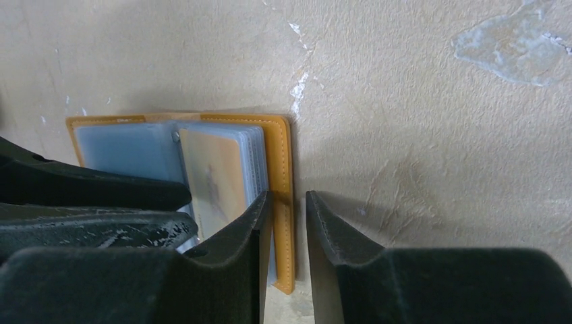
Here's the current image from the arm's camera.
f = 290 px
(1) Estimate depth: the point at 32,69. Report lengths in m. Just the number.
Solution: 0.242
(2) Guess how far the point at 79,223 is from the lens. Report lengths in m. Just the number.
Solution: 0.125
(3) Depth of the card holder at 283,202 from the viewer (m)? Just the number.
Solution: 0.154
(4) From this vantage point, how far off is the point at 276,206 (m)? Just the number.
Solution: 0.156
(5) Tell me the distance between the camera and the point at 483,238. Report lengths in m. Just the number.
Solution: 0.119
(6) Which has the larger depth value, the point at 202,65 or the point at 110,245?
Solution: point at 202,65
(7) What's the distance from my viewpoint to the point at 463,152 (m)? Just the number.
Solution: 0.113
